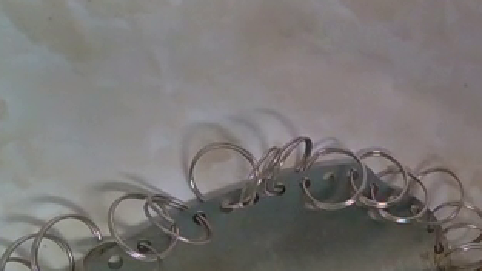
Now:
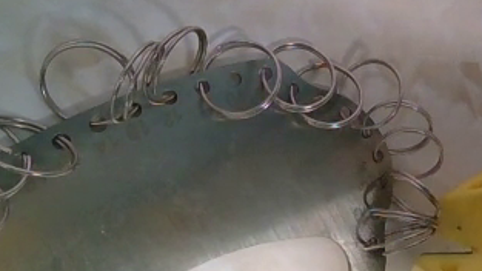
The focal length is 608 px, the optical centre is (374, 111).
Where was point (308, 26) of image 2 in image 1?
[388, 137]
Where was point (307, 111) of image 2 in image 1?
[383, 207]
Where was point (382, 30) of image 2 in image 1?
[446, 142]
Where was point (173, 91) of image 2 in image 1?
[282, 185]
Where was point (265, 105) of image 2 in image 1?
[351, 200]
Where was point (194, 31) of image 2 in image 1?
[304, 140]
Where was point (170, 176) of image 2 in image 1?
[275, 251]
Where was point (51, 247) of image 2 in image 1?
out of view
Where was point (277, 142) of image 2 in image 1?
[359, 230]
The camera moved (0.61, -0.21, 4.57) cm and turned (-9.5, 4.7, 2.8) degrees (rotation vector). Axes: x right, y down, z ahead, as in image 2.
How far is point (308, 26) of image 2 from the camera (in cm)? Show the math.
In image 1: (388, 137)
Lens distortion: small
With the camera's turn undone = (388, 137) rotated by (9.5, -4.7, -2.8) degrees = (337, 36)
Parallax in x = 337 - 308 = 29 px
Pixels from centre = 337 - 374 = -37 px
Depth = (focal length * move right - pixels from centre * move ahead) / parallax = (608 * 0.61 - (-37) * 4.57) / 29 = (370.88 - (-169.09)) / 29 = 539.97 / 29 = 18.6 cm
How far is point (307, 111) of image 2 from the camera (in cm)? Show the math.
In image 1: (383, 207)
Lens distortion: small
With the camera's turn undone = (383, 207) rotated by (9.5, -4.7, -2.8) degrees = (335, 106)
Parallax in x = 335 - 307 = 28 px
Pixels from centre = 335 - 374 = -39 px
Depth = (focal length * move right - pixels from centre * move ahead) / parallax = (608 * 0.61 - (-39) * 4.57) / 28 = (370.88 - (-178.23)) / 28 = 549.11 / 28 = 19.6 cm
